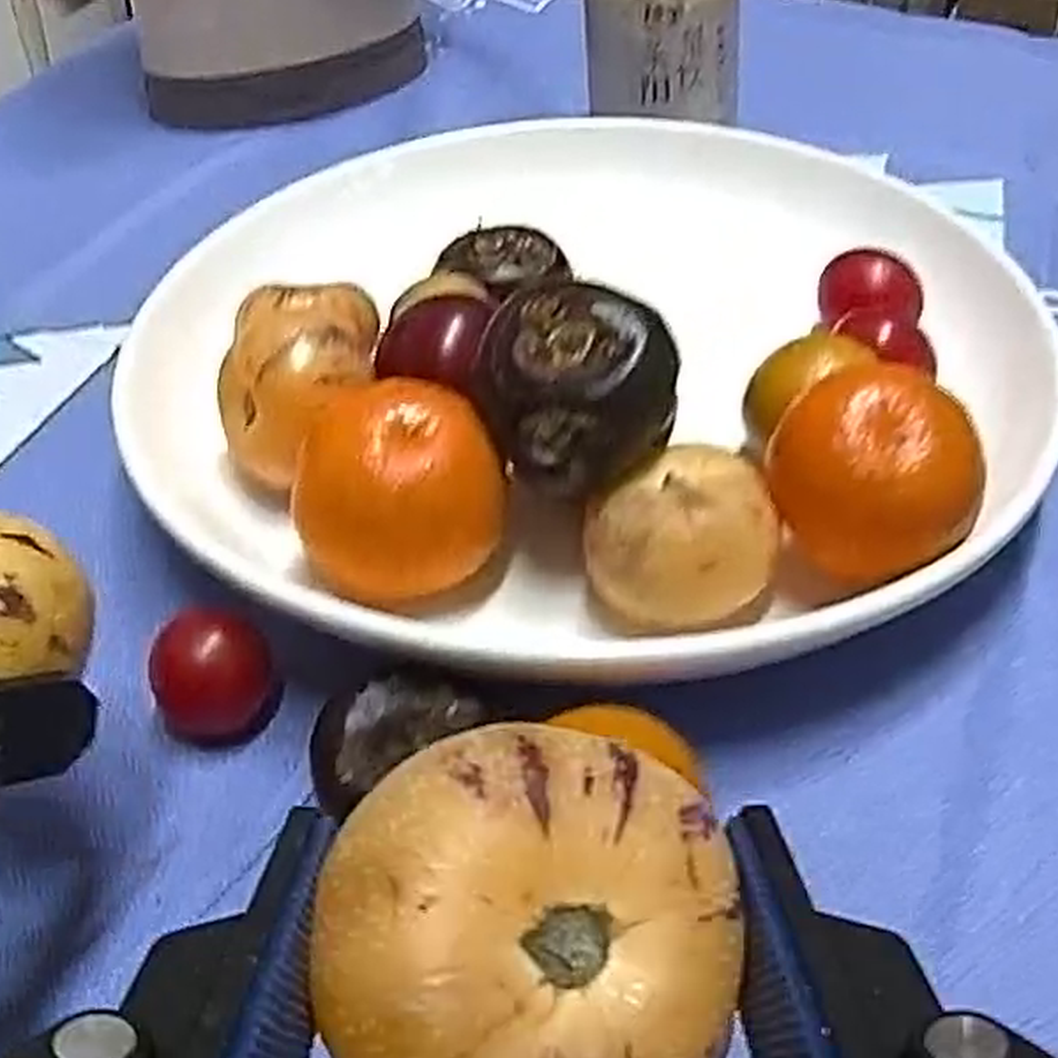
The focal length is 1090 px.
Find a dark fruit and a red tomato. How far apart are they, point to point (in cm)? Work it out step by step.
Dark fruit: at (576, 375), depth ≈ 21.9 cm
Red tomato: at (212, 677), depth ≈ 22.1 cm
Difference in the image plane ≈ 9.8 cm
Depth difference = 22.1 - 21.9 = 0.2 cm
Distance = √(difference in the image plane² + depth difference²) = √(9.8² + 0.2²) = 9.8 cm
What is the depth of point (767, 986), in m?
0.10
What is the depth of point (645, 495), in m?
0.22
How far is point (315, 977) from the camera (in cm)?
9.9
